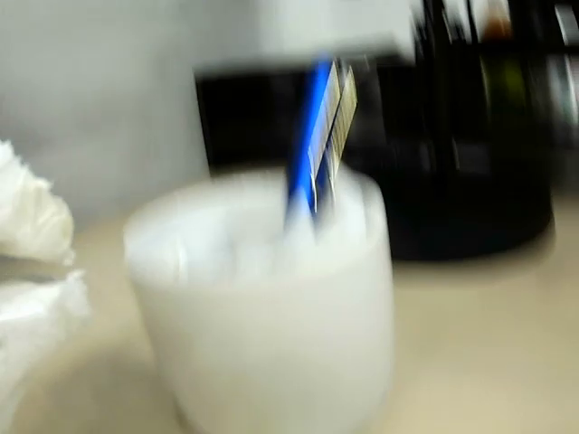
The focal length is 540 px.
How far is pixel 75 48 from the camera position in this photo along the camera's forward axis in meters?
0.217

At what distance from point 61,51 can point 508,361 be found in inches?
8.73

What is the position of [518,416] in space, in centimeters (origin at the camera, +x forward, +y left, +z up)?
(8.9, -3.9, -3.5)

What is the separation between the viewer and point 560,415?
0.085m

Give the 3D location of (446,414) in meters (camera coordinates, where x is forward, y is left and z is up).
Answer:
(0.095, -0.025, -0.035)

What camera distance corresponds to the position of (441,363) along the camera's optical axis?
109 mm

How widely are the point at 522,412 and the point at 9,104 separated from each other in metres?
0.223

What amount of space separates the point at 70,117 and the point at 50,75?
0.078 ft

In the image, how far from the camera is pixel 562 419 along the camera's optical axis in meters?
0.084

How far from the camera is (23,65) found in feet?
0.645

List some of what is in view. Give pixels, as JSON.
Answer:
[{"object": "mug", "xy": [270, 344]}, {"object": "pen", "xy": [308, 135]}]

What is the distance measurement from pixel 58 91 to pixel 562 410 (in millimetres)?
230

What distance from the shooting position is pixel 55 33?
207 mm

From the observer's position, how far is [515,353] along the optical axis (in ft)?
0.345

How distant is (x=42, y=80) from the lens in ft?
0.673
